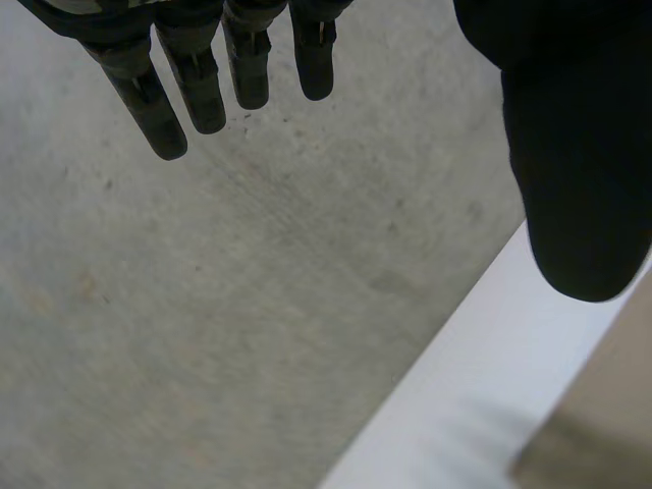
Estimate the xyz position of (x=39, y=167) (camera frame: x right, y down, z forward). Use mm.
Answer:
(-395, -110, 545)

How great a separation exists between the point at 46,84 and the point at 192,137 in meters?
0.215

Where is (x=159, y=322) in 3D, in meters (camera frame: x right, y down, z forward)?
(-0.224, 0.100, 0.534)

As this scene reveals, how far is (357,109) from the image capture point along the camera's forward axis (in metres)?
0.628

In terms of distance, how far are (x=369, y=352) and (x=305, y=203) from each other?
23.5cm

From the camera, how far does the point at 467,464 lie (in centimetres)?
37.4

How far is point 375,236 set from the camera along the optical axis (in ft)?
1.962

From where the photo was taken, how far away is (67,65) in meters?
0.572

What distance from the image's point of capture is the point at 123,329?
0.526m

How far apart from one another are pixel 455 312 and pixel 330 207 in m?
0.241

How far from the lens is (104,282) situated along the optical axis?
20.96 inches

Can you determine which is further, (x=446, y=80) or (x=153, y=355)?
(x=446, y=80)

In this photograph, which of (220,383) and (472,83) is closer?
(220,383)

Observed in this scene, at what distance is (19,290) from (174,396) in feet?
0.802

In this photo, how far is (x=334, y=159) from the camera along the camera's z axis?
0.609 metres

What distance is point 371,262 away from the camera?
1.937ft

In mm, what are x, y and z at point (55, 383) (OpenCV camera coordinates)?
(-346, 173, 505)

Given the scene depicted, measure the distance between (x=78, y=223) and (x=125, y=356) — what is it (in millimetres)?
191

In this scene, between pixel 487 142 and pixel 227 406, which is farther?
pixel 487 142

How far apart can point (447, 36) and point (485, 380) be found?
0.560 metres

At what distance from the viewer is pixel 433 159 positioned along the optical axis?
0.633 m
